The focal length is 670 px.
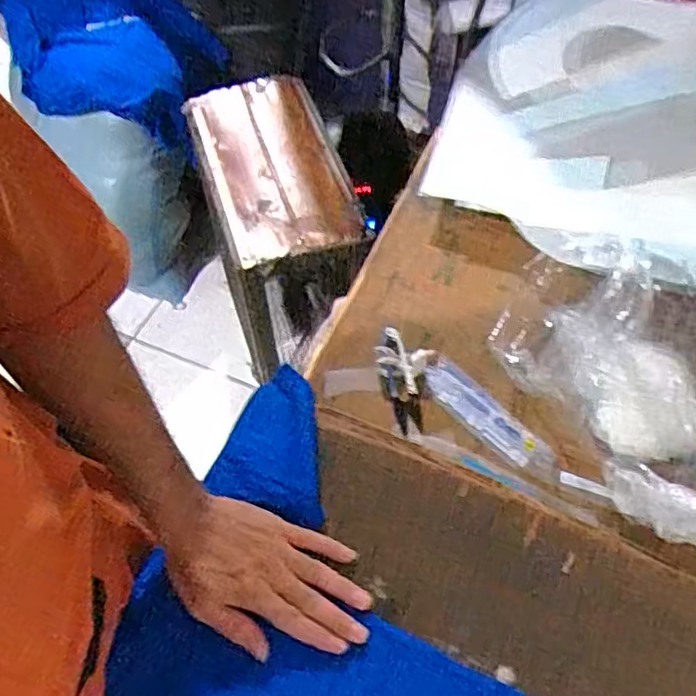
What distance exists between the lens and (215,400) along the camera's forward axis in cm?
166.7

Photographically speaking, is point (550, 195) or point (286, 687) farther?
point (550, 195)

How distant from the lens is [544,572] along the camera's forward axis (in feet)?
1.926

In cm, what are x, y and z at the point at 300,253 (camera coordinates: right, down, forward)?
(-8.0, -15.9, 112.9)

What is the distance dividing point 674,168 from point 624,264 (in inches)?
8.60

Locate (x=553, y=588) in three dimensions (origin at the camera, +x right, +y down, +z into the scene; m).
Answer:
(0.178, 0.208, 0.581)

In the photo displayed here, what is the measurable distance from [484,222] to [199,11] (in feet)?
3.387

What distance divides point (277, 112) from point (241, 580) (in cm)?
101.3

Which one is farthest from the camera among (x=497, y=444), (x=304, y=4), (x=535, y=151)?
(x=304, y=4)

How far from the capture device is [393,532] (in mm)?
598

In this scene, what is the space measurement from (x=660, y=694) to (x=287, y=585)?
1.025 ft

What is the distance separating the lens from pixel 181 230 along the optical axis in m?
1.650

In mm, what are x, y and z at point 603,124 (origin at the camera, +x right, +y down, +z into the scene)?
(322, -282, 845)

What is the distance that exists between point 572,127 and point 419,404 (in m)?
0.416

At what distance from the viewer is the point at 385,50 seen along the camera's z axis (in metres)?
1.744

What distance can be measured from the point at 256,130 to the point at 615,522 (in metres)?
0.970

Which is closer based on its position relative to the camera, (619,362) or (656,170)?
(619,362)

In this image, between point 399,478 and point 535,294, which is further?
point 535,294

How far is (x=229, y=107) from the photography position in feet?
4.318

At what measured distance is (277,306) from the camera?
137.2cm

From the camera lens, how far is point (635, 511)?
633 mm

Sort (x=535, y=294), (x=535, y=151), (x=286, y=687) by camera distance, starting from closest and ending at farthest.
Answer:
(x=286, y=687)
(x=535, y=294)
(x=535, y=151)

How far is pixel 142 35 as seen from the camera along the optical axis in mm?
1457
